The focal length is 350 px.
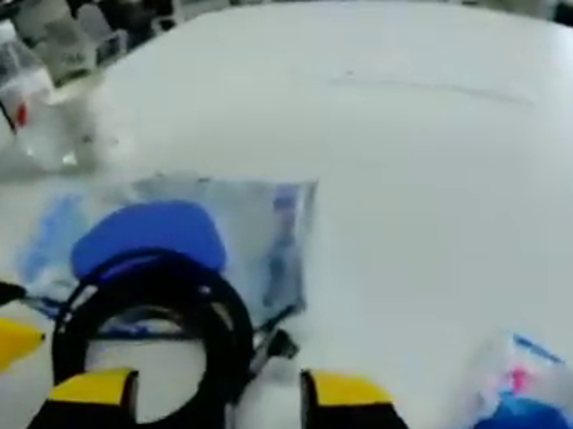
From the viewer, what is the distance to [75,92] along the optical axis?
0.987ft

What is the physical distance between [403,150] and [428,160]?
0.076ft

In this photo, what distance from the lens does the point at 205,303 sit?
164mm

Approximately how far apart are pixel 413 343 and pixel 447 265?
0.178 ft

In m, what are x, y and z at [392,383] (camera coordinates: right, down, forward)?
(0.052, 0.075, 0.143)

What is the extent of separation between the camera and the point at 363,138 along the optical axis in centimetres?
29.3

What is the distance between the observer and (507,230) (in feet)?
0.656

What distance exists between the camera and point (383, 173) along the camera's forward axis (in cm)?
25.4

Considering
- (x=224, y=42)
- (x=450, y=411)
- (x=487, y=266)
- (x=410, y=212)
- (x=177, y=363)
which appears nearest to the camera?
(x=450, y=411)

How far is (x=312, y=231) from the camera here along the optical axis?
0.220m

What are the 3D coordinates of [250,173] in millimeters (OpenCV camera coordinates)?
(-27, -32, 273)

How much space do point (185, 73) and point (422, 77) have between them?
1.113 ft

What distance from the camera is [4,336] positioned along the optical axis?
0.341ft

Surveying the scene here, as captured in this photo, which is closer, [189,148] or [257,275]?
[257,275]

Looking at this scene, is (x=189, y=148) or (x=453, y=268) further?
(x=189, y=148)

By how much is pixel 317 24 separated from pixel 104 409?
2.343 feet

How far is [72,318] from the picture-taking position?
0.162 metres

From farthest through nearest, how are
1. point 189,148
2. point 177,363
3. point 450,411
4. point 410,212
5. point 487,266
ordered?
point 189,148 > point 410,212 > point 487,266 > point 177,363 > point 450,411

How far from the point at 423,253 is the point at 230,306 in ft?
0.379

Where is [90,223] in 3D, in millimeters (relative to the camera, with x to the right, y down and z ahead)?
(-145, 7, 234)

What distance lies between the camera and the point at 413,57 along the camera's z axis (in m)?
0.436

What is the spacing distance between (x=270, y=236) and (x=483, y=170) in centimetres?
17.9
